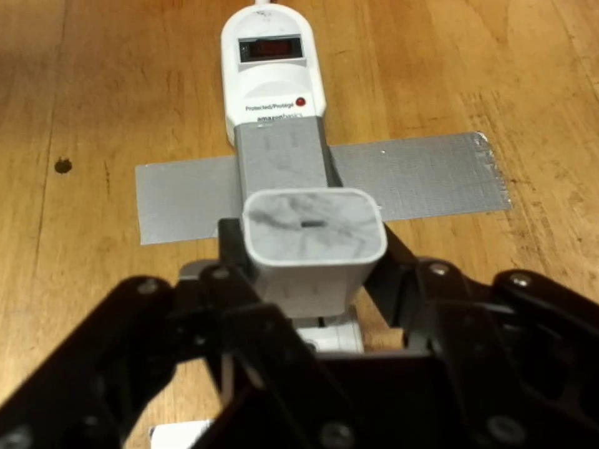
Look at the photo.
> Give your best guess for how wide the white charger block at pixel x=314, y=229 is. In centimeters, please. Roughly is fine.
Around 4 cm across.
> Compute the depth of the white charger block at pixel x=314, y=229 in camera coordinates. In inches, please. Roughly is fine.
Estimated at 6 in.
